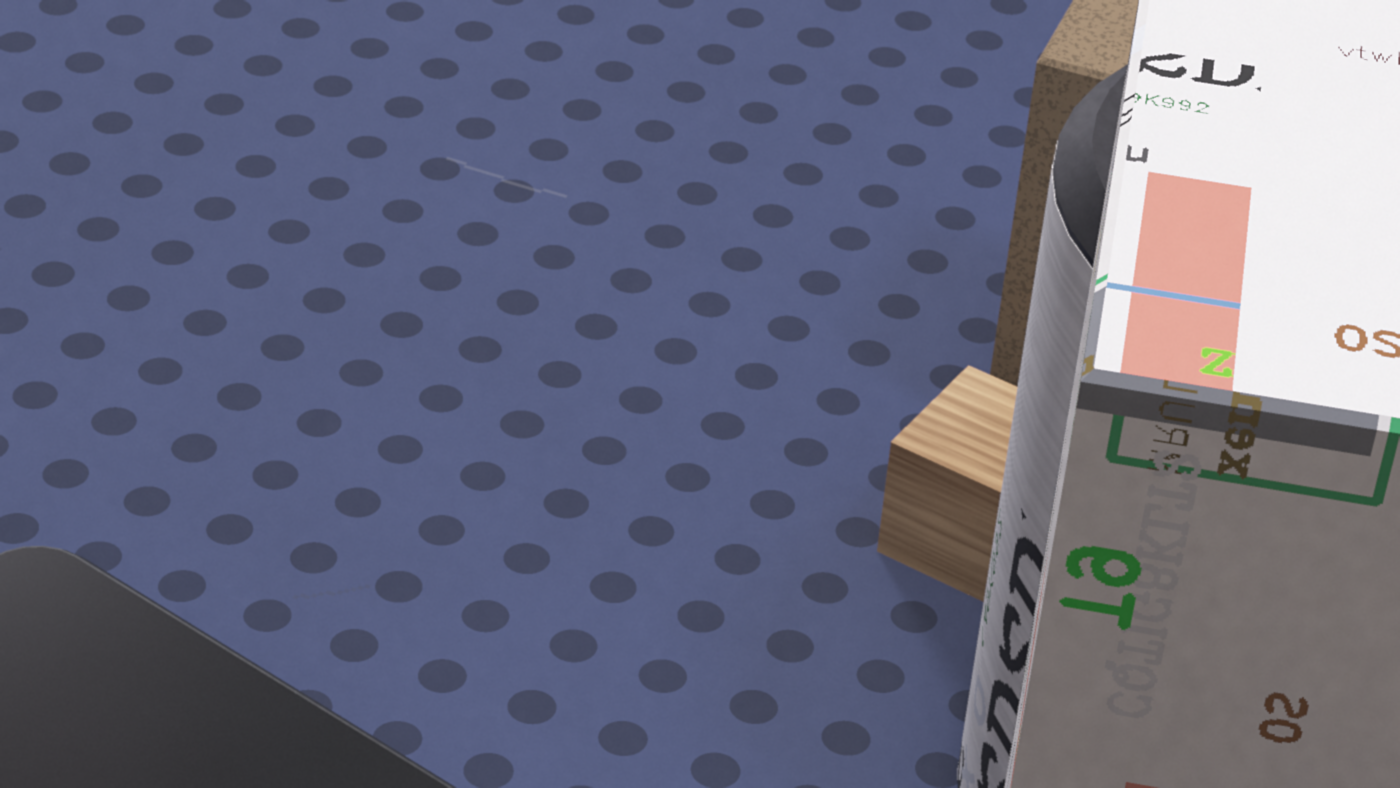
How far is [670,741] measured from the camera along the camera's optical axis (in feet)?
1.499

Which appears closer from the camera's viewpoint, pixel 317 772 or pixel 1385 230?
pixel 1385 230

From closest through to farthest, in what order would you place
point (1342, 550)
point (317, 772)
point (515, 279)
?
point (1342, 550)
point (317, 772)
point (515, 279)

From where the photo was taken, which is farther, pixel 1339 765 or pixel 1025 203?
pixel 1025 203

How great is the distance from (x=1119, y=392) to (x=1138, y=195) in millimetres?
24

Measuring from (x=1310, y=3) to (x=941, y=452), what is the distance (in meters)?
0.203

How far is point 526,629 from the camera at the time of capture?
0.473 metres

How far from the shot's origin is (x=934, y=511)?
0.480 m

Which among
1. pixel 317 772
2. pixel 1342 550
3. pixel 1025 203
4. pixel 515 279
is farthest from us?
pixel 515 279

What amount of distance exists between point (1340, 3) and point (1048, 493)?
0.407 feet

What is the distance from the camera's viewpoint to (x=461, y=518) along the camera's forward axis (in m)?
0.491

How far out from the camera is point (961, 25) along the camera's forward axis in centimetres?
60.8

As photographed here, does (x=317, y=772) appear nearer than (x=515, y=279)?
Yes

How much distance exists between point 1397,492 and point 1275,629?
0.053 ft

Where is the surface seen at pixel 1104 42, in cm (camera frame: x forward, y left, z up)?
(47.2, -5.8, 5.1)

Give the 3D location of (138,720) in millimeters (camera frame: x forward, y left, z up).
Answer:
(442, 76, -44)

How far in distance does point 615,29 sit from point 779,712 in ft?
0.587

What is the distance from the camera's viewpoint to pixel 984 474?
0.473 metres

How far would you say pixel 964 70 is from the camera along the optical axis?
1.956 ft

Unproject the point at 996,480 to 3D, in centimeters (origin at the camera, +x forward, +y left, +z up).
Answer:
(47.2, -4.3, -1.2)

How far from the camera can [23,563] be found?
465mm

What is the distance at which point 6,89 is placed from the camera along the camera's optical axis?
0.572m

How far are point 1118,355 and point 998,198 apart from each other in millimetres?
329
